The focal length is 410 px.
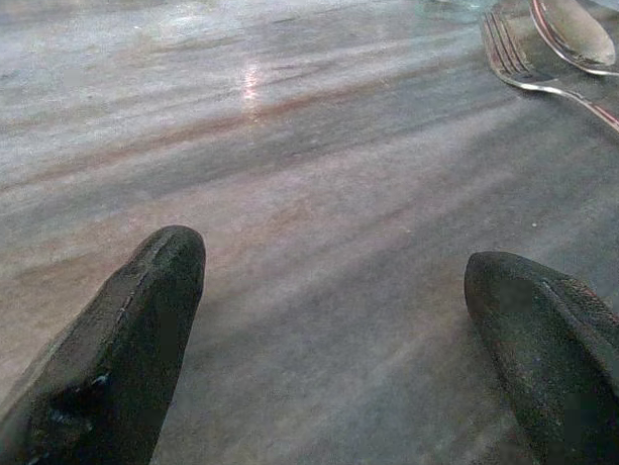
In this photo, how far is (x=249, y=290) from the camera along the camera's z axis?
99mm

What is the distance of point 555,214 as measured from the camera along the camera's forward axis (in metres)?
0.121

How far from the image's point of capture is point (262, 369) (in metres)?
0.085

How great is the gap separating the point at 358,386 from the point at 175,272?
0.146 feet

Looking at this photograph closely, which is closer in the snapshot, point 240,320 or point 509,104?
point 240,320

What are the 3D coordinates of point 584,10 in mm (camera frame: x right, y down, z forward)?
(151, -122, 223)

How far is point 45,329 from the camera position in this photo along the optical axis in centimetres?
8.8

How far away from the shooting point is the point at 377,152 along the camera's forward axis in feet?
0.451

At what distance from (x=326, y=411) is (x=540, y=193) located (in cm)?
9.6

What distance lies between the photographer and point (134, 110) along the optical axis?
0.476 ft

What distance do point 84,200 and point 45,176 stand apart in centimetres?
1.7

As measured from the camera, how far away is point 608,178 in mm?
134

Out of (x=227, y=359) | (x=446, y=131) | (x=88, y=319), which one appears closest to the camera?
(x=88, y=319)

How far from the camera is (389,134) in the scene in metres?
0.144

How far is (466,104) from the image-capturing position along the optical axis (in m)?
0.160

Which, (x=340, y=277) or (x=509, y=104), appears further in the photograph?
(x=509, y=104)

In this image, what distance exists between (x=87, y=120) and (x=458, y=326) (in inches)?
5.29

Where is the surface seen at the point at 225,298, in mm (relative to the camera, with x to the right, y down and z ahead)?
(-20, 16, 96)

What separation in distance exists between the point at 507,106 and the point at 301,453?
0.148 metres

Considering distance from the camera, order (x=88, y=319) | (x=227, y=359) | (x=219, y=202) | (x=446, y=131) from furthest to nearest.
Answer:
(x=446, y=131) → (x=219, y=202) → (x=227, y=359) → (x=88, y=319)

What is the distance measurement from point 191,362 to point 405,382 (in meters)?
0.045

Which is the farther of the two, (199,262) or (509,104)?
(509,104)

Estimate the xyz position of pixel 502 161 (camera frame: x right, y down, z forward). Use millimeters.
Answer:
(65, -24, 137)
